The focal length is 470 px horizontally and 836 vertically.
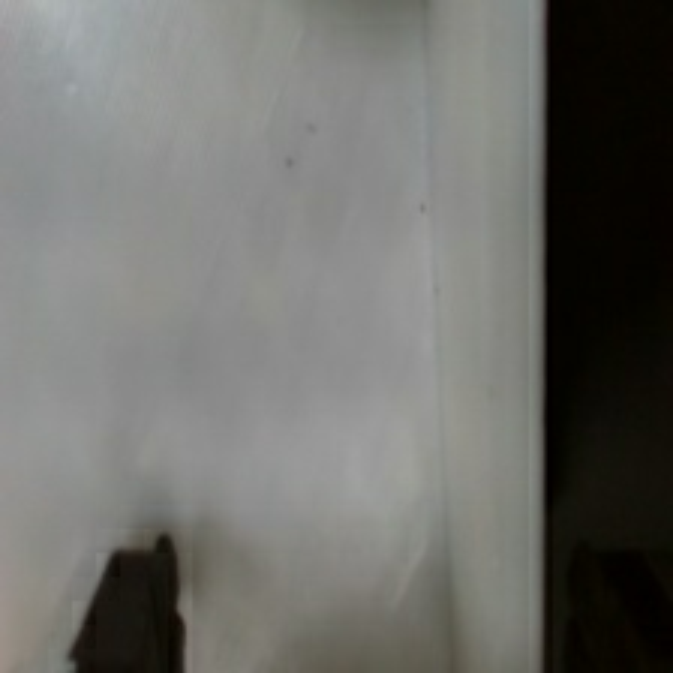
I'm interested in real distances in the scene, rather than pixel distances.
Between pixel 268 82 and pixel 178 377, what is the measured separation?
0.116 feet

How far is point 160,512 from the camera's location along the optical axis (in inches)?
3.24

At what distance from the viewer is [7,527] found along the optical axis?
0.299 ft

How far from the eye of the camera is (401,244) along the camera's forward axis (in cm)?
8.7

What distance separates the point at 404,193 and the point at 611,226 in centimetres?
4.0

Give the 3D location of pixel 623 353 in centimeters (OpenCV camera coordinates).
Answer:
(5.6, 0.2, 9.4)

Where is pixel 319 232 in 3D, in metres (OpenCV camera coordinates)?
(-0.004, -0.010, 0.086)

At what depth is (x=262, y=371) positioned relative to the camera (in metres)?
0.090

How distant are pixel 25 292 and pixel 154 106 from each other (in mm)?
31

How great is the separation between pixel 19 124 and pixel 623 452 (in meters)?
0.118

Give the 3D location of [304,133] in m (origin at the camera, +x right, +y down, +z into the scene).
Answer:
(-0.006, -0.019, 0.083)

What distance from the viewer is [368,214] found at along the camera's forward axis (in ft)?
0.281

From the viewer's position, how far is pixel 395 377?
92 mm

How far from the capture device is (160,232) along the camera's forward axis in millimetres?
85

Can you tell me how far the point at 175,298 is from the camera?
8.7 cm

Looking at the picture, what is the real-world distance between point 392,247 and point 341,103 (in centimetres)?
1.7

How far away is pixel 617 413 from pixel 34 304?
0.112 metres

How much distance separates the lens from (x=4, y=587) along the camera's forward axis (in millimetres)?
92
